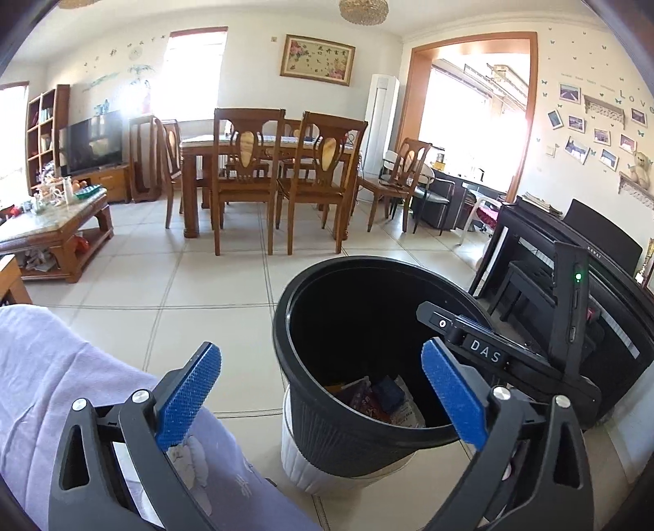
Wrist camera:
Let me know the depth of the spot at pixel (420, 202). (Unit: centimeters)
262.4 cm
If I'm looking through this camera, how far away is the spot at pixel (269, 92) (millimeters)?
2685 mm
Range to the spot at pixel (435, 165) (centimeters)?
271.8 cm
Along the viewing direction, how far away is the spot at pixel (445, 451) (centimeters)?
71.5 cm
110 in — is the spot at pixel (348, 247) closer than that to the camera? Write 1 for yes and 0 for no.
1
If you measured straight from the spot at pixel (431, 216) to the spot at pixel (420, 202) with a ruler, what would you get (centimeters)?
34.6 cm
